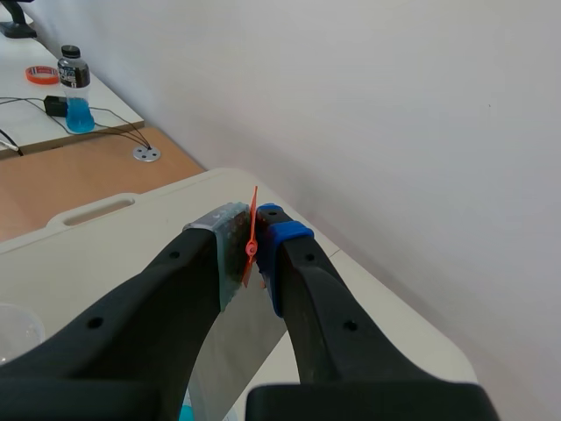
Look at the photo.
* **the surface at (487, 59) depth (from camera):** 18.4 inches
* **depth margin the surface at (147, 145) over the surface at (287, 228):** 34.8 inches
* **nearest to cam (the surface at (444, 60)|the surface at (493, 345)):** The surface at (444, 60)
